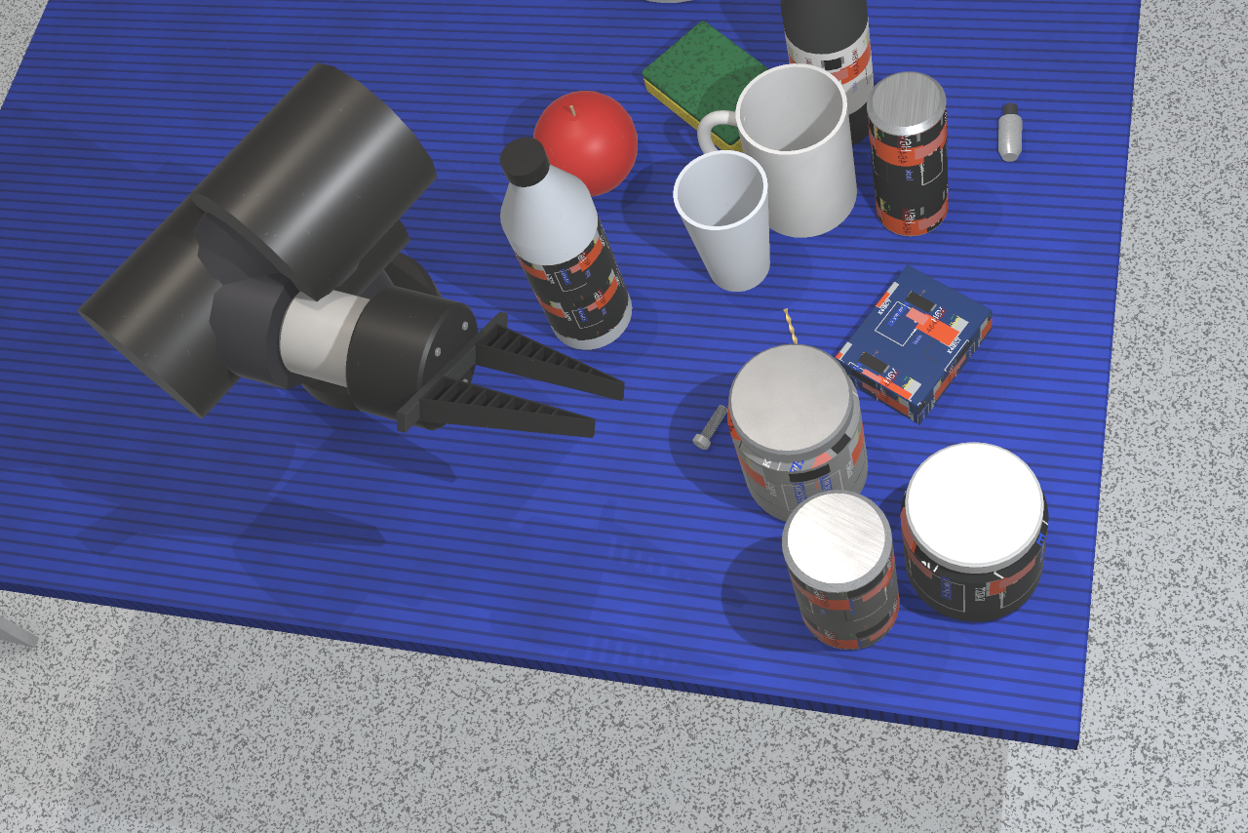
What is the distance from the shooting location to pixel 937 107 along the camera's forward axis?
102.5cm

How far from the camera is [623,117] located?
3.835ft

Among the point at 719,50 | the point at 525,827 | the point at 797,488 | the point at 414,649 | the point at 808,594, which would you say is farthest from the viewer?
the point at 525,827

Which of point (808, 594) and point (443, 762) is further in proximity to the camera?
point (443, 762)

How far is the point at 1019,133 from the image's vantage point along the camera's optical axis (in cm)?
114.5

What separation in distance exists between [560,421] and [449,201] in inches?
17.72

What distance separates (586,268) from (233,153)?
275mm

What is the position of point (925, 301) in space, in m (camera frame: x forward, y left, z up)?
(1.082, -0.213, 0.081)

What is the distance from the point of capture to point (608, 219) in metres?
1.202

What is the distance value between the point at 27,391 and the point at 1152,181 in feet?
4.561

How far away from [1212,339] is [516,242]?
1129mm

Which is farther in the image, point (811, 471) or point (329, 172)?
point (811, 471)

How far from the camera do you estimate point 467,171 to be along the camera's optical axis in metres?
1.250

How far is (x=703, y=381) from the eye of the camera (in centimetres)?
112.3

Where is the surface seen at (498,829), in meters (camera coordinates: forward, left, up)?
(1.760, 0.144, -0.474)

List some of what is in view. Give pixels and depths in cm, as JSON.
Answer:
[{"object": "mug", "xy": [792, 123], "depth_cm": 115.6}, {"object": "bottle", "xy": [563, 248], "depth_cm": 103.1}]

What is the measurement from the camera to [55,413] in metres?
1.227

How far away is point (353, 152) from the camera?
86.8 centimetres
